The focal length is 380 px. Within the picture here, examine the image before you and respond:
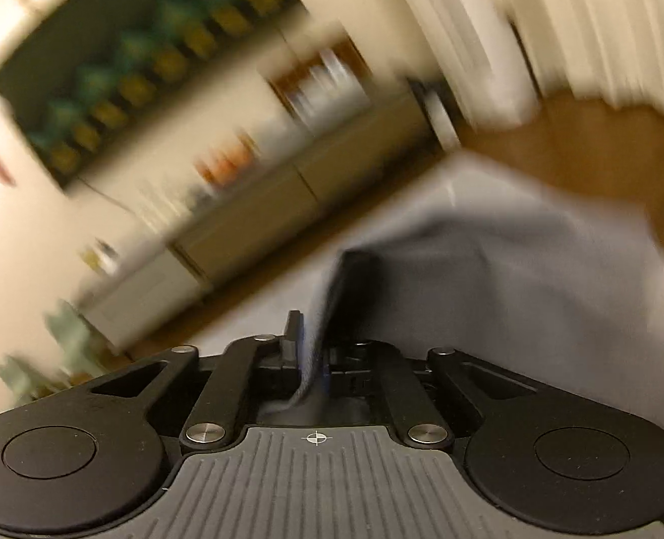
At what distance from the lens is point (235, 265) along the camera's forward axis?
1.529m

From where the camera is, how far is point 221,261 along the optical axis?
1503 mm

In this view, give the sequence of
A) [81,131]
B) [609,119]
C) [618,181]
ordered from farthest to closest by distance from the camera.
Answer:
[81,131] → [609,119] → [618,181]

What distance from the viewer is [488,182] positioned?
1.764 ft

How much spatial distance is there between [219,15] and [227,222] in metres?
0.881

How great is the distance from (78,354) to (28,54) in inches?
58.96

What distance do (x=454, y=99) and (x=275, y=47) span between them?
34.18 inches

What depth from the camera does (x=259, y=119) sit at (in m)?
1.603

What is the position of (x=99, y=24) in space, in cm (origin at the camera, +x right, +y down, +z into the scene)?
(-98.3, -102.1, 110.7)

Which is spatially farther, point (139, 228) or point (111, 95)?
point (139, 228)

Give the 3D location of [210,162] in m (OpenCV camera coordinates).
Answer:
(-0.529, -0.465, 1.537)

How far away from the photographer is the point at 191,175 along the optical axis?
163.3 centimetres

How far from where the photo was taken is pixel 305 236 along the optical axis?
153.2cm

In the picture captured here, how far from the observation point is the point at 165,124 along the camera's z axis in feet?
4.904

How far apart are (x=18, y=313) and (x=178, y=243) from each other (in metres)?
1.365

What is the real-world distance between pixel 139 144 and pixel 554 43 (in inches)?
76.17

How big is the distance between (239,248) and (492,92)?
1.285 meters

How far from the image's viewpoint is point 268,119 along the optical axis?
161.4 centimetres

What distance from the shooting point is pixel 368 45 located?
1550 millimetres

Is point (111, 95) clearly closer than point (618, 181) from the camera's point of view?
No

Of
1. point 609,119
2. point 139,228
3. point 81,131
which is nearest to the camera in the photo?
point 609,119

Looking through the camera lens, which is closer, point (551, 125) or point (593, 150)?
point (593, 150)

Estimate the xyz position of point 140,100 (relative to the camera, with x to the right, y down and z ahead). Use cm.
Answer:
(-81.5, -71.0, 133.6)
